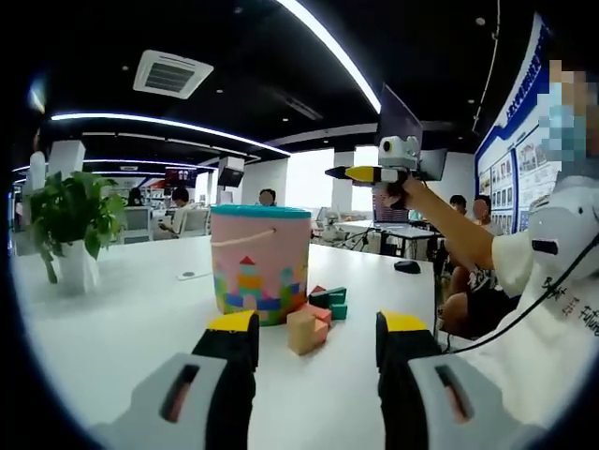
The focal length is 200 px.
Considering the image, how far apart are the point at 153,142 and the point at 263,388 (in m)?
6.07

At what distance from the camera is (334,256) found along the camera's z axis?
2.689ft

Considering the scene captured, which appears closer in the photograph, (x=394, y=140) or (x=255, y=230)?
(x=255, y=230)

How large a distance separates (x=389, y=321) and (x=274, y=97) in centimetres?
365.9

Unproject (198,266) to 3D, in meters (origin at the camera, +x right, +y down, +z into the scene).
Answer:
(-0.371, 0.128, 0.554)

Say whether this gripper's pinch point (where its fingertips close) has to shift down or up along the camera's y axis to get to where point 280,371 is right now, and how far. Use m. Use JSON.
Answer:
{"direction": "down", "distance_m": 0.139}

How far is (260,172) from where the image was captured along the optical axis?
6.26 m

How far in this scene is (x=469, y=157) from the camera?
322.4 cm

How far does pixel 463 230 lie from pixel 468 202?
14.199 feet

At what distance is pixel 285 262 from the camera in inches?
12.18

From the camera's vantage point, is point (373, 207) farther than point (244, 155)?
No

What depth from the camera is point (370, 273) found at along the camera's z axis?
61.9cm

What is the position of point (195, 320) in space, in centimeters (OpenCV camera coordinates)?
(-21.6, 17.0, 28.4)

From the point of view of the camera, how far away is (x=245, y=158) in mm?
6071

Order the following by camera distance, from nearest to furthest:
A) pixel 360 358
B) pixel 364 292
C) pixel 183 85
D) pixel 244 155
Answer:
pixel 360 358, pixel 364 292, pixel 183 85, pixel 244 155

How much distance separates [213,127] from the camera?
3750 millimetres

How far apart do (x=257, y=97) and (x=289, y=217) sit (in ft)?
11.40

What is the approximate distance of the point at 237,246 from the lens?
0.937 feet

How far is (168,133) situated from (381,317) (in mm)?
5543

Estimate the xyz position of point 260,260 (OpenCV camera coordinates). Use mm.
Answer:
(-80, 50, 291)

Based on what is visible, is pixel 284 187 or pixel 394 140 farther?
pixel 284 187

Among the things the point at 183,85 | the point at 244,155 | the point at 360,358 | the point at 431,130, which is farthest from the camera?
the point at 244,155

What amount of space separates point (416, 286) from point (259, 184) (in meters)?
6.32

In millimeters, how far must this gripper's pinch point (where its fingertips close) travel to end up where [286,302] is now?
215

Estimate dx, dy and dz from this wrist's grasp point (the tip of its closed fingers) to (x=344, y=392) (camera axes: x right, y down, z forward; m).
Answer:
(0.041, 0.147, 0.047)

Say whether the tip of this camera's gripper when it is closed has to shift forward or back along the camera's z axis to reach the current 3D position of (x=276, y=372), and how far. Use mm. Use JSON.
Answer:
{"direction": "forward", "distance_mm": 78}

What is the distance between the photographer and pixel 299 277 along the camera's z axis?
0.34 m
